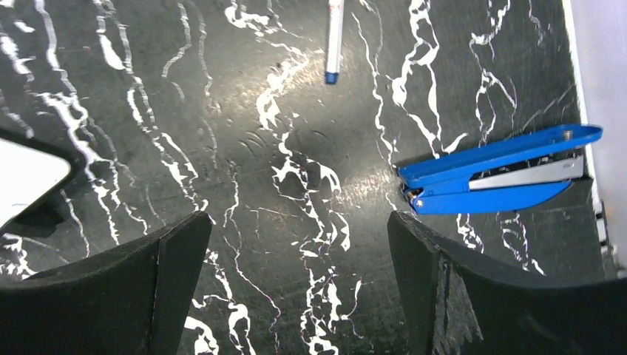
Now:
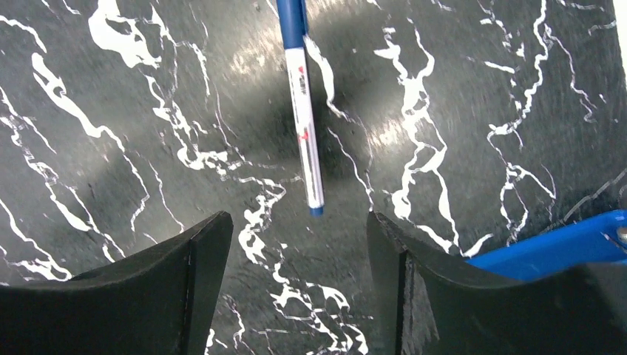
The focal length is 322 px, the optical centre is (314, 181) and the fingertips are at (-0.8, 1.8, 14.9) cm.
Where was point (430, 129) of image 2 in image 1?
[428, 29]
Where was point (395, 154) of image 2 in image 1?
[399, 45]
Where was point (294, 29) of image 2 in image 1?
out of view
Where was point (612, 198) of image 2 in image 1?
[557, 115]
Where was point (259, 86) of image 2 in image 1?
out of view
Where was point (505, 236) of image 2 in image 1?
[477, 137]
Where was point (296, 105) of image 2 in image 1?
out of view
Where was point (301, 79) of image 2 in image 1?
out of view
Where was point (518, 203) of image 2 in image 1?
[489, 107]
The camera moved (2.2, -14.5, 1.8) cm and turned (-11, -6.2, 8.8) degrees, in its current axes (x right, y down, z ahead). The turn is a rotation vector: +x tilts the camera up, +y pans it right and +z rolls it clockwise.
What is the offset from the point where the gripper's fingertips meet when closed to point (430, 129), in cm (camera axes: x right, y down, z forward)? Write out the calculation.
Same point in image 1: (428, 29)
Lens distortion: small
Without the rotation = (428, 29) rotated by (11, 6.2, -8.8) degrees = (452, -87)
Parallax in y = -87 - 129 = -216 px
Pixels from centre = -87 - 181 = -268 px
Depth = (focal length * move down - pixels from centre * move ahead) / parallax = (322 * (-14.5) - (-268) * 1.8) / (-216) = (-4669 - (-482.4)) / (-216) = -4186.6 / (-216) = 19.4 cm
Right of the camera = (x - centre x) * depth / focal length = (430 - 314) * 19.4 / 322 = 7.0 cm
Down from the camera = (y - centre y) * depth / focal length = (129 - 181) * 19.4 / 322 = -3.1 cm
From the fingertips = (right, down, depth) - fingertips = (7.0, -3.1, 19.4) - (-0.8, 1.8, 14.9) = (7.8, -4.9, 4.5) cm
Would closing now pinch that exact spot? no
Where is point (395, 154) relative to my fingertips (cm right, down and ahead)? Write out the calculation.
Same point in image 1: (399, 45)
Lens distortion: small
Without the rotation = (399, 45) rotated by (11, 6.2, -8.8) degrees = (419, -58)
Parallax in y = -58 - 154 = -212 px
Pixels from centre = -58 - 181 = -239 px
Depth = (focal length * move down - pixels from centre * move ahead) / parallax = (322 * (-14.5) - (-239) * 1.8) / (-212) = (-4669 - (-430.2)) / (-212) = -4238.8 / (-212) = 20.0 cm
Right of the camera = (x - centre x) * depth / focal length = (395 - 314) * 20.0 / 322 = 5.0 cm
Down from the camera = (y - centre y) * depth / focal length = (154 - 181) * 20.0 / 322 = -1.7 cm
From the fingertips = (right, down, depth) - fingertips = (5.0, -1.7, 20.0) - (-0.8, 1.8, 14.9) = (5.8, -3.5, 5.1) cm
Would closing now pinch that exact spot? no
